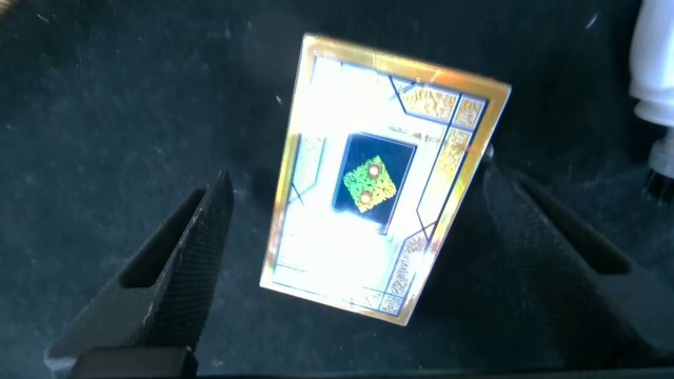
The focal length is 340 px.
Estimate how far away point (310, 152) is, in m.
0.11
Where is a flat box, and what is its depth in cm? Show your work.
Location: (381, 180)
Endpoints: (282, 159), (458, 205)
Size in the image = √((458 - 282)² + (205 - 159)²) = 182 px
Real size ≈ 5.9 cm
Depth = focal length × real size / size in the image = 340 × 5.9 / 182 = 11.0 cm
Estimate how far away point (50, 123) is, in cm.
14.0
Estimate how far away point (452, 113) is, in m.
0.10
